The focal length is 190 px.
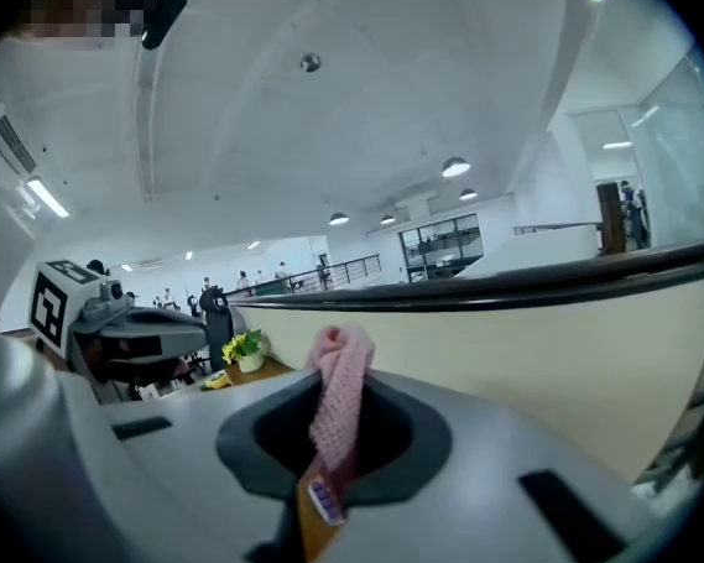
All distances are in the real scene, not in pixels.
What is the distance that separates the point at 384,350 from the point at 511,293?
283 mm

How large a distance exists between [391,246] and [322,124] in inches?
190.92

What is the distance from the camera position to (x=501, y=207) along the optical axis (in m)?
4.505

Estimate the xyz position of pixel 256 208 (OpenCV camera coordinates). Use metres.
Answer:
(-2.199, -1.688, 3.842)

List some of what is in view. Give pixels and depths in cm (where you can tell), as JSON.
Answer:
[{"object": "cloth", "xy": [340, 387], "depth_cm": 8.2}, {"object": "calculator", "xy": [322, 501]}]

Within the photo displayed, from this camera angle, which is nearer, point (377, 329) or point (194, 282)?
point (377, 329)

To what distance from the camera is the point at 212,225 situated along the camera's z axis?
334.8 cm

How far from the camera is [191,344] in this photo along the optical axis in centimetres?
14.6

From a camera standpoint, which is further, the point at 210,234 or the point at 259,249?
the point at 259,249

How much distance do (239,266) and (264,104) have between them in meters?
3.912

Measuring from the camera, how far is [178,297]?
3.597 m

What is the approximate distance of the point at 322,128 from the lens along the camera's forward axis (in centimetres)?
262.5

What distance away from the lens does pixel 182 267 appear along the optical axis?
3.667 metres

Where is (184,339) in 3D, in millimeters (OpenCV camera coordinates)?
(-162, 59, 140)

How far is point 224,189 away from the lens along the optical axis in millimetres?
3254

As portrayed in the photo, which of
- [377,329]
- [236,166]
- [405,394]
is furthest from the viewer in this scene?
[236,166]

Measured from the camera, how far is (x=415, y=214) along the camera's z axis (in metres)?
5.642

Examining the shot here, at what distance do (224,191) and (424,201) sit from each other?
5.468 metres
